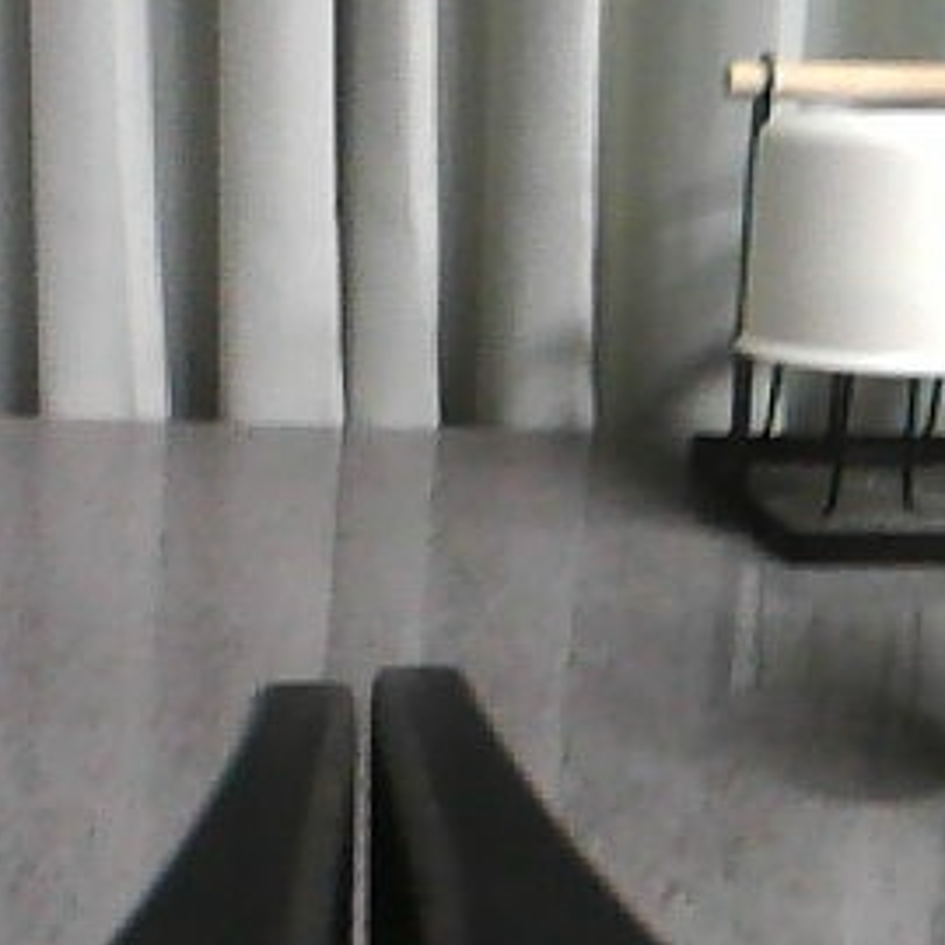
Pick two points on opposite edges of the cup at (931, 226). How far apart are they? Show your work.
Real span ~ 9.1 cm
Opposite edges: (922, 377), (938, 112)
Span in pixels = sqrt((938 - 922)**2 + (377 - 112)**2) = 265 px
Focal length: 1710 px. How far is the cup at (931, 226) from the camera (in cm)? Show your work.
Depth = focal length * real span / span in pixels = 1710 * 9.1 / 265 = 58.7 cm
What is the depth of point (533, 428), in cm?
83.4
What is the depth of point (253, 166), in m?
0.779
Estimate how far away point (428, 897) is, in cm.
8.6
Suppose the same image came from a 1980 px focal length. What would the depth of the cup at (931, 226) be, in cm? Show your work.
Depth = focal length * real span / span in pixels = 1980 * 9.1 / 265 = 68.0 cm
